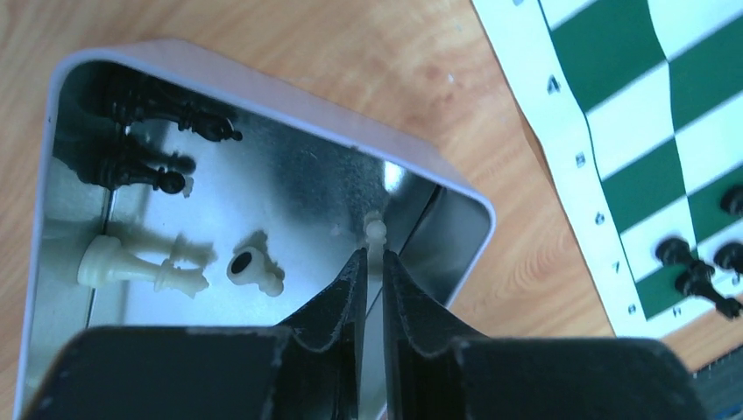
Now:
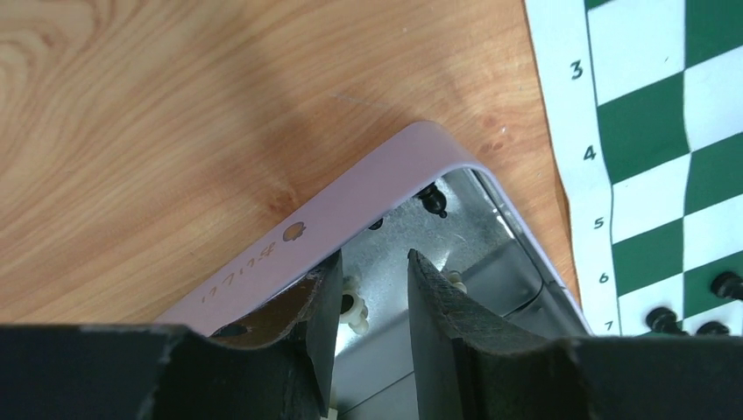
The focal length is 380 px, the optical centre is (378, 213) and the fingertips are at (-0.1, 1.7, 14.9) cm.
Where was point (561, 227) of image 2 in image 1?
[539, 172]
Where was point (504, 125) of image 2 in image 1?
[449, 73]
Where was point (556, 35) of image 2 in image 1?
out of view
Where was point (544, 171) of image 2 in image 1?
[507, 114]
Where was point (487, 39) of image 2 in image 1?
out of view
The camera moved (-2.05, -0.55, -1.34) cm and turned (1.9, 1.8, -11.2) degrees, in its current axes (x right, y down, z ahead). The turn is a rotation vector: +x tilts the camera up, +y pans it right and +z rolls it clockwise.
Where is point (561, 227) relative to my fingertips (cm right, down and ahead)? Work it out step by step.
Same point in image 1: (539, 172)
Lens distortion: small
Without the rotation = (539, 172) rotated by (-1.9, -1.8, 11.2) degrees = (528, 215)
Shift in x = 528 - 561 = -33 px
Pixels from centre = 528 - 378 = 150 px
Depth = (focal length * move right - pixels from centre * move ahead) / shift = (380 * (-2.05) - 150 * (-1.34)) / (-33) = (-779 - (-201)) / (-33) = -578 / (-33) = 17.5 cm
Right of the camera = (x - centre x) * depth / focal length = (561 - 378) * 17.5 / 380 = 8.4 cm
Down from the camera = (y - centre y) * depth / focal length = (227 - 213) * 17.5 / 380 = 0.6 cm
From the fingertips = (right, down, depth) - fingertips = (8.4, 0.6, 17.5) - (-0.1, 1.7, 14.9) = (8.5, -1.1, 2.6) cm
Would closing now pinch that exact spot? no
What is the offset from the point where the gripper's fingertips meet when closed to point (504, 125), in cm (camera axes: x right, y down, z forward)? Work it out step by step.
Same point in image 1: (449, 73)
Lens distortion: small
Without the rotation = (449, 73) rotated by (-1.9, -1.8, 11.2) degrees = (460, 103)
Shift in x = 460 - 504 = -44 px
Pixels from centre = 460 - 378 = 82 px
Depth = (focal length * move right - pixels from centre * move ahead) / shift = (380 * (-2.05) - 82 * (-1.34)) / (-44) = (-779 - (-109.88)) / (-44) = -669.12 / (-44) = 15.2 cm
Right of the camera = (x - centre x) * depth / focal length = (504 - 378) * 15.2 / 380 = 5.0 cm
Down from the camera = (y - centre y) * depth / focal length = (125 - 213) * 15.2 / 380 = -3.5 cm
From the fingertips = (right, down, depth) - fingertips = (5.0, -3.5, 15.2) - (-0.1, 1.7, 14.9) = (5.1, -5.2, 0.3) cm
Would closing now pinch that exact spot? no
